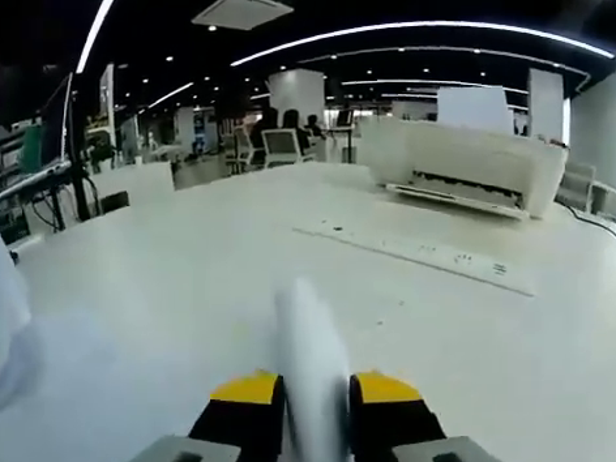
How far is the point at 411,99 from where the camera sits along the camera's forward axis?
475.5 cm

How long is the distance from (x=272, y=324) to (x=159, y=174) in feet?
6.640

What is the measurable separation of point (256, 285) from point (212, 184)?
0.536 metres

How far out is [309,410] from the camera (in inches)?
3.68

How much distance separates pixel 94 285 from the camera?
0.778 ft

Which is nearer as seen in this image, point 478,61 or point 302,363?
point 302,363

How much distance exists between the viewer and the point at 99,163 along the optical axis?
232.2 centimetres

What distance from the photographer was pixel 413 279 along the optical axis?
230mm

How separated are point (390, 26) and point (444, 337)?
172.81 inches

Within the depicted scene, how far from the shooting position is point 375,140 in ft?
1.783

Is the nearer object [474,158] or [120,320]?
[120,320]

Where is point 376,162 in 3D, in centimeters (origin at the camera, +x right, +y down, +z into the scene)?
(14.8, -15.1, 57.5)

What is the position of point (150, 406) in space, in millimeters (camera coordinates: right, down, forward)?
(-91, 97, 113)

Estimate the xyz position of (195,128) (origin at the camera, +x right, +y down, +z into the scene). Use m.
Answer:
(-2.193, -2.024, 4.792)

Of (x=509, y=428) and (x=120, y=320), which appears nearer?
(x=509, y=428)

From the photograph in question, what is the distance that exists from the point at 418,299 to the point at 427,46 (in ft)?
17.481

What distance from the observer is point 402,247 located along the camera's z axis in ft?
0.960

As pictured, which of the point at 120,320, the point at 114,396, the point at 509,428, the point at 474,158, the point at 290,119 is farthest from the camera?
the point at 290,119

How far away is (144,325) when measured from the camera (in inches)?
7.13

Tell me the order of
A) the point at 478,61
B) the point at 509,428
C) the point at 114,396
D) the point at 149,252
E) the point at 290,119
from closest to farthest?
the point at 509,428 < the point at 114,396 < the point at 149,252 < the point at 290,119 < the point at 478,61

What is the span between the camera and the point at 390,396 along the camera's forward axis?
81mm

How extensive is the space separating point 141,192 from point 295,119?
1909 mm

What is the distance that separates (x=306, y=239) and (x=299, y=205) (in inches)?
5.67
